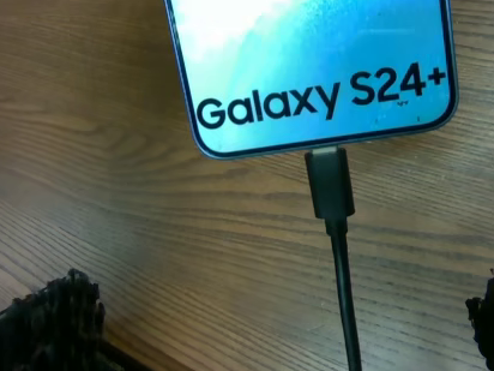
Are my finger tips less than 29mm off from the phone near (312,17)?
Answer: No
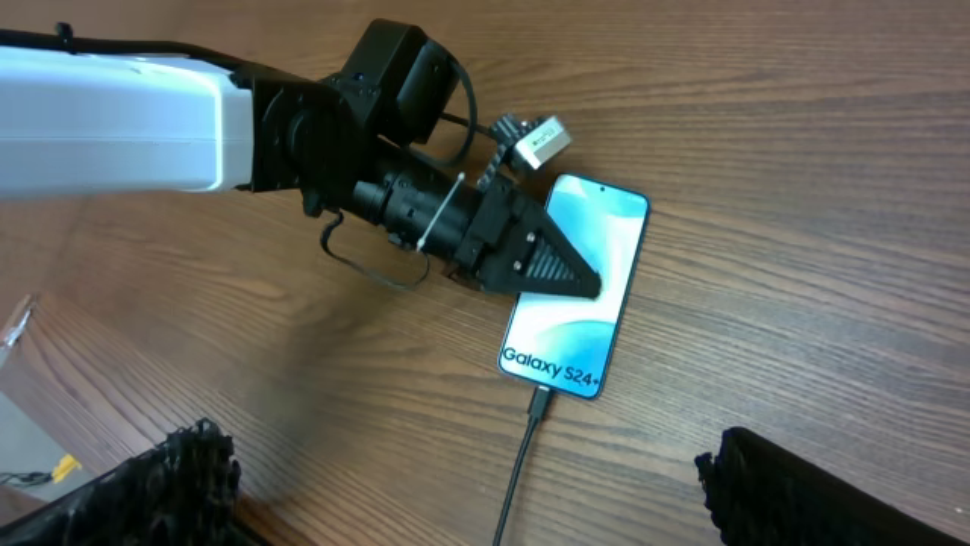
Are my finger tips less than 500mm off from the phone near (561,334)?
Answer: Yes
